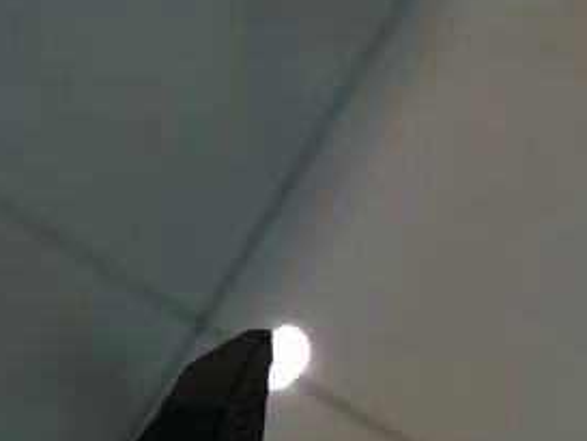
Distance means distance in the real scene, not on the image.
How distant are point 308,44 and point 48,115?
257 millimetres

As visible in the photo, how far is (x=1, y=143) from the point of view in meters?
0.867

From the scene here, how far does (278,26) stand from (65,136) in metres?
0.224

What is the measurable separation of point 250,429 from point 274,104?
0.723 metres

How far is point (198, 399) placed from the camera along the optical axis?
9.0 centimetres

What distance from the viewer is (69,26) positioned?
0.887 meters

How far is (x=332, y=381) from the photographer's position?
697mm

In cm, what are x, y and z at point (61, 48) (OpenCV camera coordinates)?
(-22.3, -16.6, 88.2)

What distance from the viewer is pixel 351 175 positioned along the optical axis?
0.767 meters

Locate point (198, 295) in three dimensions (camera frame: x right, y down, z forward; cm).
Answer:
(-8.0, 6.4, 76.5)

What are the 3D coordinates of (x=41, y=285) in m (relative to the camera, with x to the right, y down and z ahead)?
(-0.225, 0.058, 0.815)

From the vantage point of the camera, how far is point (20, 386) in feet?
2.618

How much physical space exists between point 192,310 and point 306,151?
0.558ft

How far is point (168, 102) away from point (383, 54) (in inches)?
8.01

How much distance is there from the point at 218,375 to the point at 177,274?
689 millimetres

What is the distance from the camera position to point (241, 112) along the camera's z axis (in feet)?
2.660

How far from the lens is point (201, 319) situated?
757mm

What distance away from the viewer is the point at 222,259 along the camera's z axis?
770 mm
